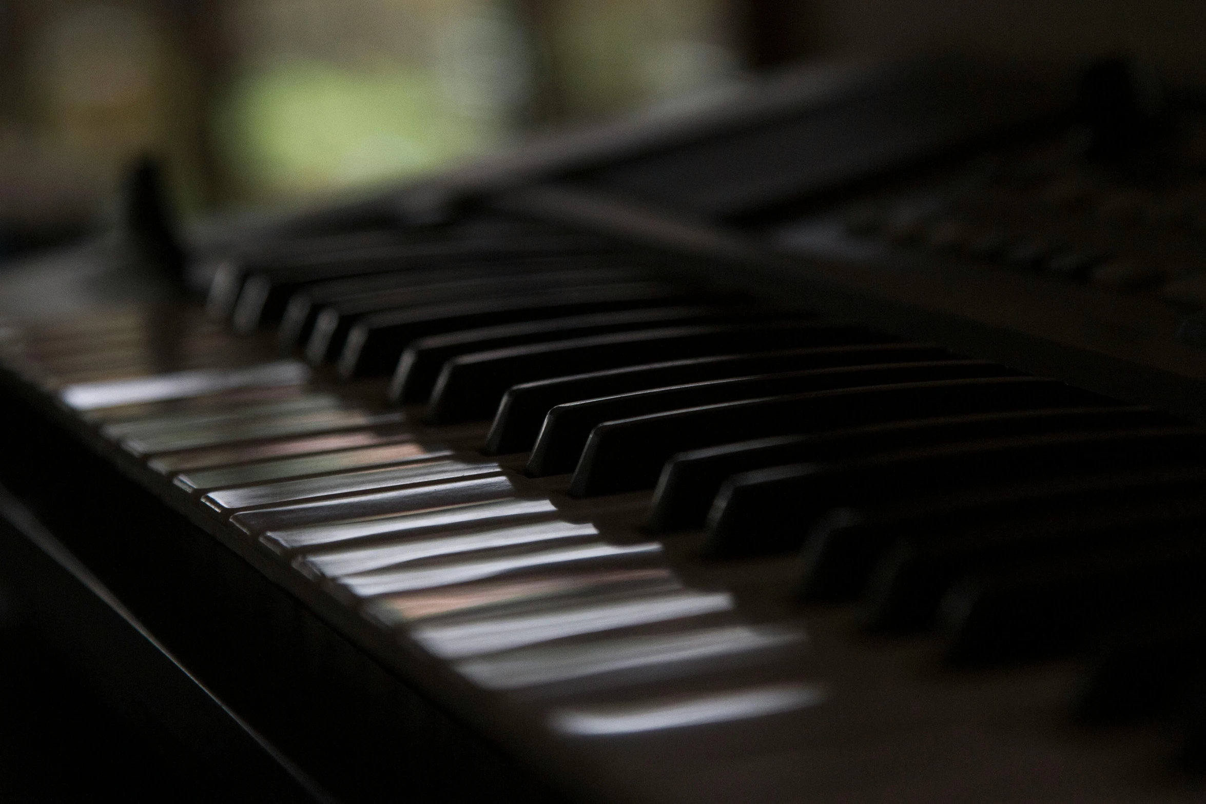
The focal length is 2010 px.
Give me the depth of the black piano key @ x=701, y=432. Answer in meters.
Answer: Around 0.301 m.
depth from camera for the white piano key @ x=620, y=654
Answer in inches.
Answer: 9.2 in, roughly.
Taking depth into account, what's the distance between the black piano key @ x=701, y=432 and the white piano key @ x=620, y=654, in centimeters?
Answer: It comes to 7.2 cm.
